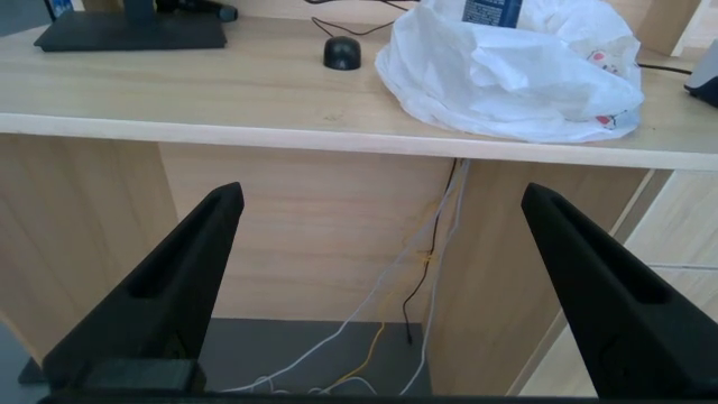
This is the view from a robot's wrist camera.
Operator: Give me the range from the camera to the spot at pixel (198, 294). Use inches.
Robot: Its depth is about 3.6 in.
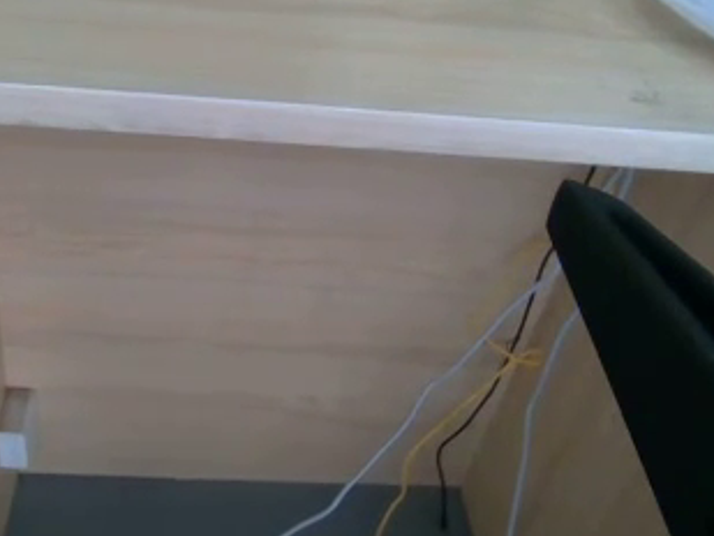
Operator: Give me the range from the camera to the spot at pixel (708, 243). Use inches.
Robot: Its depth is about 31.0 in.
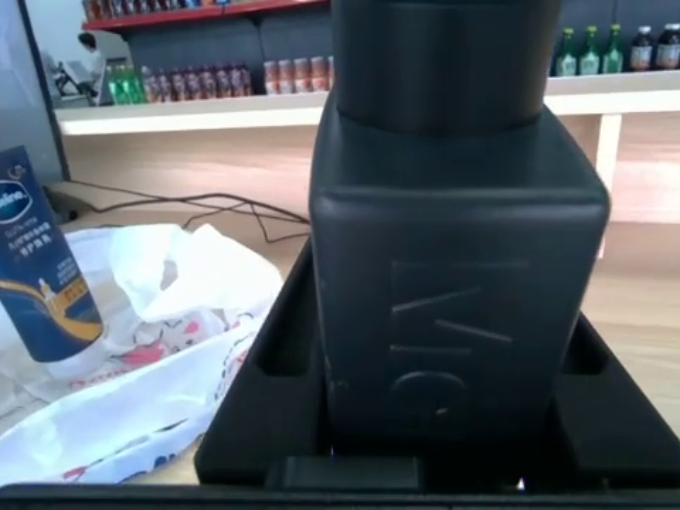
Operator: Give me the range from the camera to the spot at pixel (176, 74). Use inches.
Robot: Its depth is about 74.4 in.
